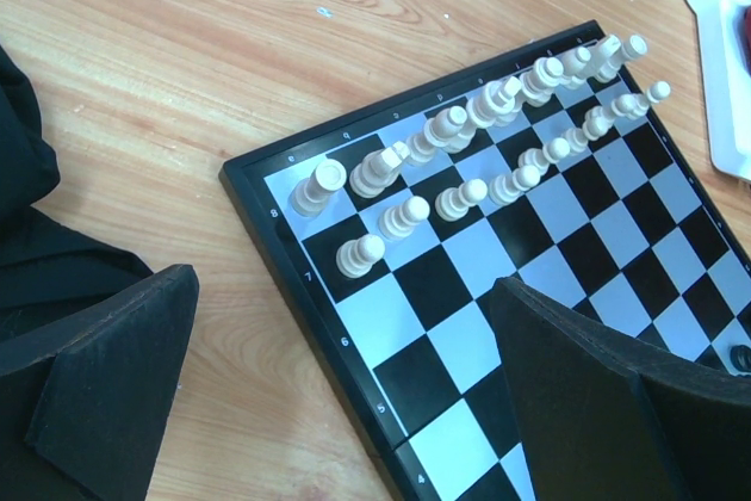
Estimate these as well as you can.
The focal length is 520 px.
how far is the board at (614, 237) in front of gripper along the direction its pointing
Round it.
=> Around 0.10 m
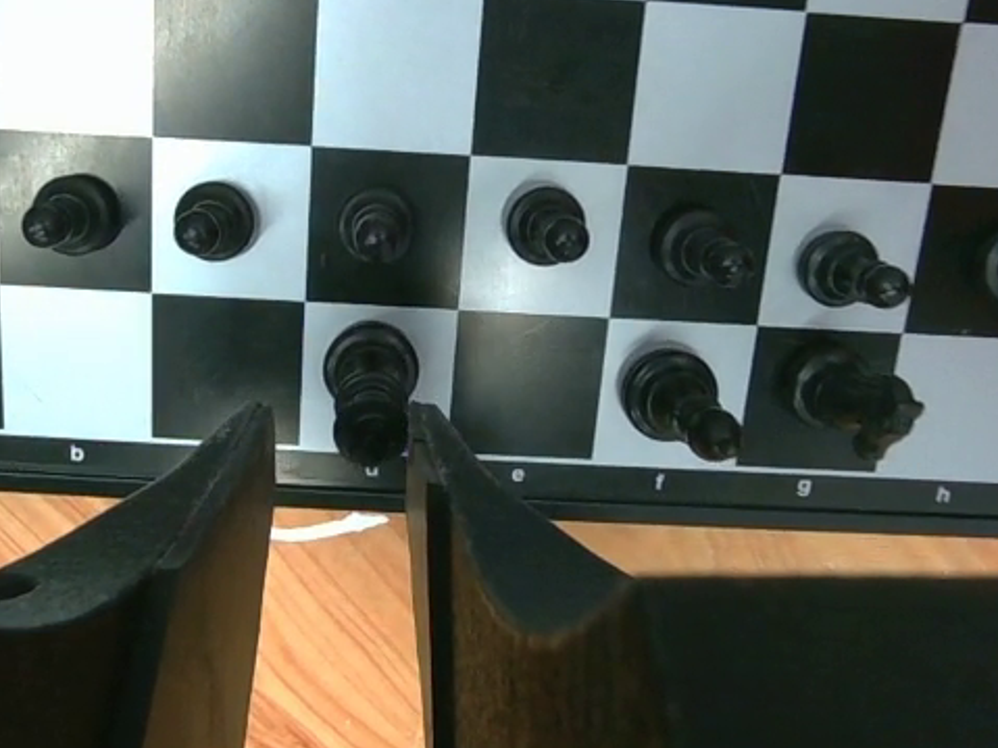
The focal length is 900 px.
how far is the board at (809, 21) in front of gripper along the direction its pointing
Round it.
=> Around 0.07 m
